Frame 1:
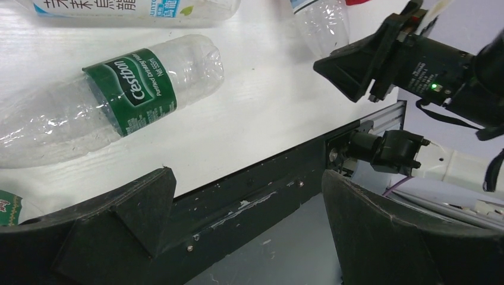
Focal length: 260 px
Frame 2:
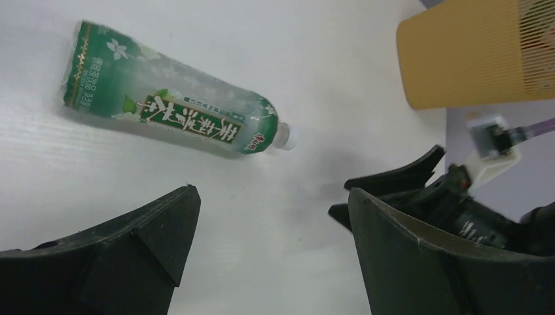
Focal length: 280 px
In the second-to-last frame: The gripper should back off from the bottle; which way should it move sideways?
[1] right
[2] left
1
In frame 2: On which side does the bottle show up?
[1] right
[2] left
2
